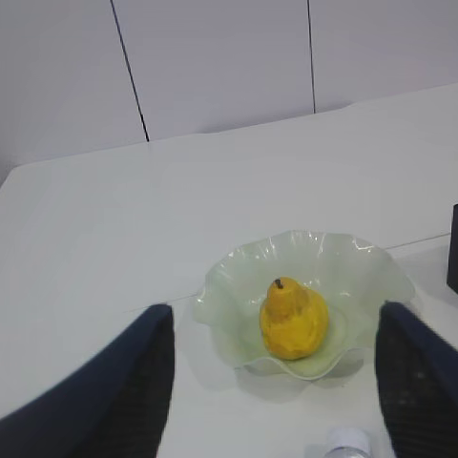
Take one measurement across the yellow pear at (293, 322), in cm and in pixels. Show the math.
Real size ≈ 6.8 cm
Endpoints: (261, 308), (326, 336)
Size in the image = √((326 − 261)² + (336 − 308)²) = 71 px
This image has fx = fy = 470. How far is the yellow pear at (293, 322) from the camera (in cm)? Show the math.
Depth = focal length × real size / size in the image = 470 × 6.8 / 71 = 45.0 cm
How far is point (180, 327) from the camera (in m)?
0.527
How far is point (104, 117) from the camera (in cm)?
103.7
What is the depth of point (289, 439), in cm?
39.3
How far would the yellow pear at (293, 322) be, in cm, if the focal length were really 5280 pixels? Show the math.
Depth = focal length × real size / size in the image = 5280 × 6.8 / 71 = 505.7 cm
